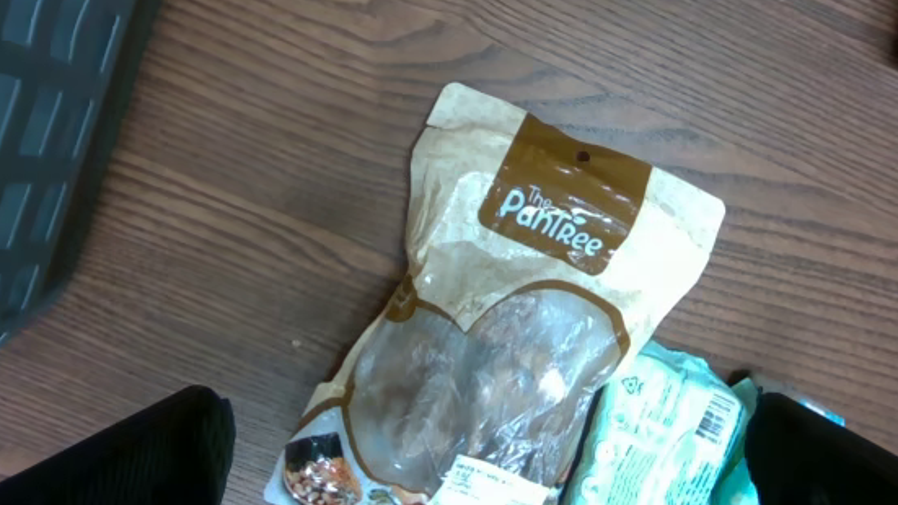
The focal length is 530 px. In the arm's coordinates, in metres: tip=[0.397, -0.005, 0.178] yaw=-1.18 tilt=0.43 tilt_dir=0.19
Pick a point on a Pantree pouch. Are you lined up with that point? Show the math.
Pantree pouch: at (558, 240)
Going straight down, the gripper lands at: (449, 293)
Gap right in the image ≈ 0.052 m
Gap up in the image ≈ 0.024 m
Image right, in the arm's axes = (cos(yaw), sin(yaw)) = (cos(-1.18), sin(-1.18)) = (0.381, -0.925)
Image up, in the arm's axes = (-sin(yaw), cos(yaw)) = (0.925, 0.381)
Move = gap right × image right + gap up × image up = 0.052 × (0.381, -0.925) + 0.024 × (0.925, 0.381) = (0.042, -0.039) m
Target = tip + move = (0.397, -0.005) + (0.042, -0.039) = (0.439, -0.044) m
Distance to move = √(0.042² + (-0.039)²) = 0.057 m
Lined up (within 0.02 m)? 0.057 ≥ 0.02, so no
